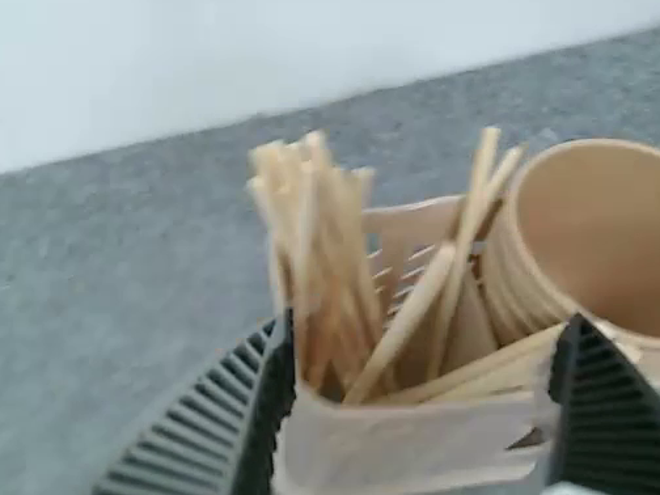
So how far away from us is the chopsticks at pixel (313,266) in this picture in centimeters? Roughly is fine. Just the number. 19
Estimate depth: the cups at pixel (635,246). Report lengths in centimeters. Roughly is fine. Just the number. 22
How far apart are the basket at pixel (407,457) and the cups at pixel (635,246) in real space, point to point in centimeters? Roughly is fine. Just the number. 12
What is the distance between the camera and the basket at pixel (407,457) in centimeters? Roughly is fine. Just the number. 23
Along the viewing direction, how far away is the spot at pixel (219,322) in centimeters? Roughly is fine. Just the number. 35
